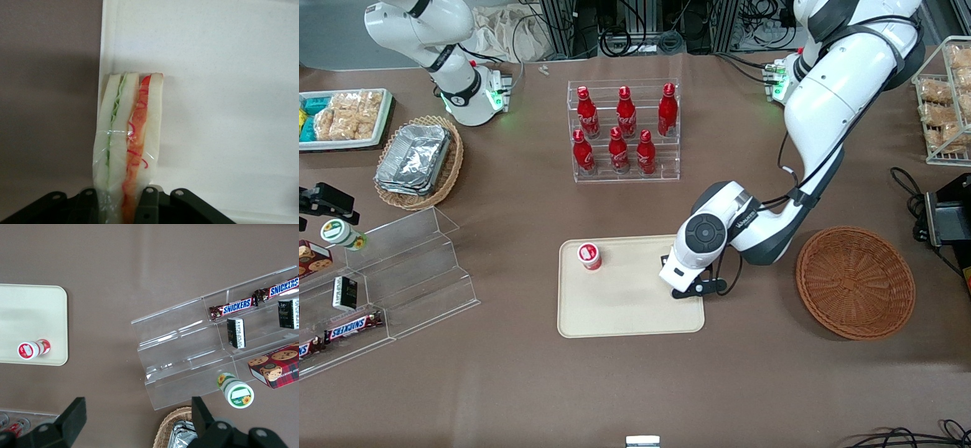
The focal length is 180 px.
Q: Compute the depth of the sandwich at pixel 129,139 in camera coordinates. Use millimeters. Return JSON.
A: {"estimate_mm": 127}
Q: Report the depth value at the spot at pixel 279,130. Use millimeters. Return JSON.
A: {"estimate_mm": 192}
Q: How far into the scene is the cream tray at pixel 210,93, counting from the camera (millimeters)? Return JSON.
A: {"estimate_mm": 182}
